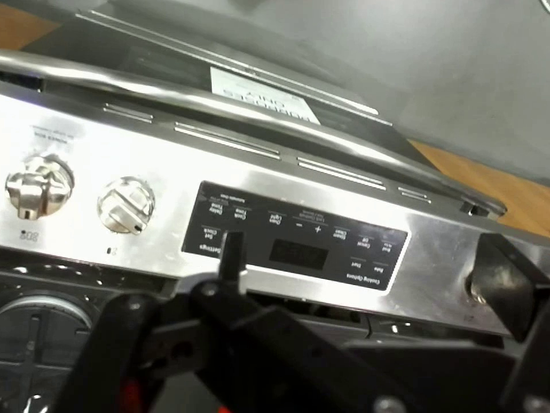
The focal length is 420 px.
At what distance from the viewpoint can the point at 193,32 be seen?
122.2 centimetres

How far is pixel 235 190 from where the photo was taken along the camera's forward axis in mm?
425

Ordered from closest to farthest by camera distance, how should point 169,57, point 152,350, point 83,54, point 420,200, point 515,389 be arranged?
point 515,389, point 152,350, point 420,200, point 83,54, point 169,57

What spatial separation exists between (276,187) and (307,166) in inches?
2.79

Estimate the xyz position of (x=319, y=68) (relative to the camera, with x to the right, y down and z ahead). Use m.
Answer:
(0.142, -0.435, 1.322)

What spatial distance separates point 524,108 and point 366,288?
1.333 meters

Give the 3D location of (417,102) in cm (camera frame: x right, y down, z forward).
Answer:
(48.7, -35.6, 142.5)

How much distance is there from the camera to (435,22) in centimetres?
129.4

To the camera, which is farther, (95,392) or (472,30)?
(472,30)

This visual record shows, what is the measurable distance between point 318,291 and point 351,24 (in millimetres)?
1030

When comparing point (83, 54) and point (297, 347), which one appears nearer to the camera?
point (297, 347)

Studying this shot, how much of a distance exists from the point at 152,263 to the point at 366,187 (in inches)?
9.80

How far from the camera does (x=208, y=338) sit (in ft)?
0.376

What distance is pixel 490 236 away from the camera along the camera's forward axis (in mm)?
155

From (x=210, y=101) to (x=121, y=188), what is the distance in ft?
0.576

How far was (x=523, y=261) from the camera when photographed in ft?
0.440

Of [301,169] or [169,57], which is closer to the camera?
[301,169]

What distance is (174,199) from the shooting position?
411 mm

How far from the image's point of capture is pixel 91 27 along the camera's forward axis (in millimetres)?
825

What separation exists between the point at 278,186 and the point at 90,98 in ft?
0.768

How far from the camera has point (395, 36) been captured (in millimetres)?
1303

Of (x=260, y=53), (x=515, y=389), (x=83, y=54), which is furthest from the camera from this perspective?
(x=260, y=53)

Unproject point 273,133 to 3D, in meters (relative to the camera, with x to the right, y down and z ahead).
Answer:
(-0.002, -0.094, 0.538)
